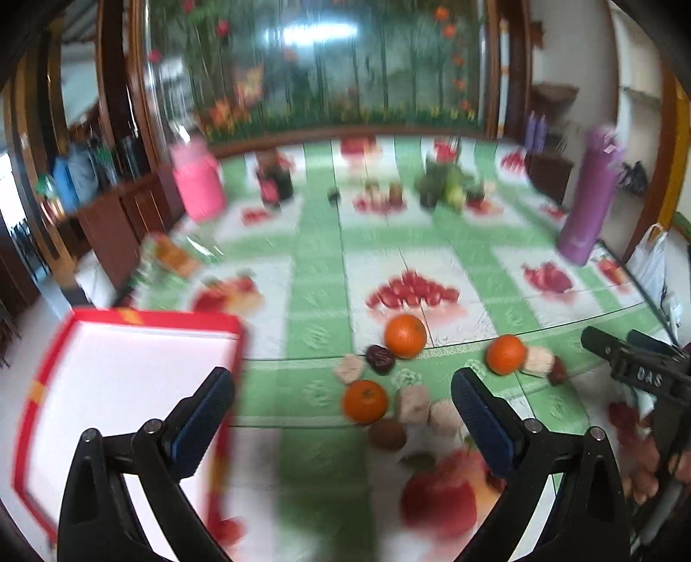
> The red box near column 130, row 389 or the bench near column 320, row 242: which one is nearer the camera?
the red box
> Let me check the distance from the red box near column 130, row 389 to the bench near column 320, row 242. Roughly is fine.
11 inches
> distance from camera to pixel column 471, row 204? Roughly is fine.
16 inches
